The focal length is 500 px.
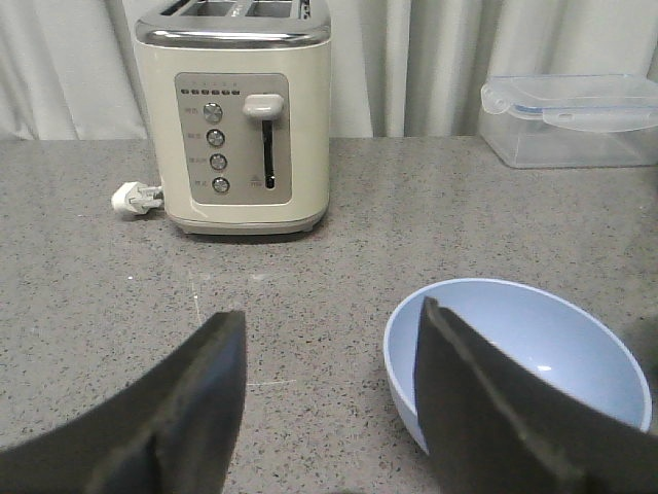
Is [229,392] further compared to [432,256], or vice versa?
[432,256]

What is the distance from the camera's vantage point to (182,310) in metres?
0.380

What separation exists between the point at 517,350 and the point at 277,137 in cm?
23.0

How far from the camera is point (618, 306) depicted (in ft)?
1.278

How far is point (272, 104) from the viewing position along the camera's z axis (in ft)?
1.189

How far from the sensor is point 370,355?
0.343 m

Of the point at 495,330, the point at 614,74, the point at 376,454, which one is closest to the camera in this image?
the point at 376,454

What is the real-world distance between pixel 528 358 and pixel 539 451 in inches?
10.99

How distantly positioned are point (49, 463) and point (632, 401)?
275 mm

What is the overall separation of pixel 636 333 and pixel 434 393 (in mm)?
331

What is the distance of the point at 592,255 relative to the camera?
0.446m

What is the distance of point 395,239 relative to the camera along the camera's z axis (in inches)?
18.31

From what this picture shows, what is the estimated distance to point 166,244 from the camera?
1.486ft

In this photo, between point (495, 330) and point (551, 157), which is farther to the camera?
point (551, 157)

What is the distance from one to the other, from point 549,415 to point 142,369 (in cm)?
30.8

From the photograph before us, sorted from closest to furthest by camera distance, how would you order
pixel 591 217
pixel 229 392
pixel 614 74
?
pixel 229 392
pixel 591 217
pixel 614 74

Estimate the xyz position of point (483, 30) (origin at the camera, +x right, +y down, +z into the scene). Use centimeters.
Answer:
(19.5, -24.6, 64.5)

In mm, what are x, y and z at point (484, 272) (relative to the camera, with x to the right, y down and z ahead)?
(130, 40, 423)

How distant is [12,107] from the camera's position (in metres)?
0.637

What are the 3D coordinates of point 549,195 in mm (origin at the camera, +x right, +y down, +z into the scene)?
(233, -31, 538)

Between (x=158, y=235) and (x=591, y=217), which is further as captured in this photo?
(x=591, y=217)

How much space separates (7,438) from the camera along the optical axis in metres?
0.287

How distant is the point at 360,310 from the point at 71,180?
14.55 inches
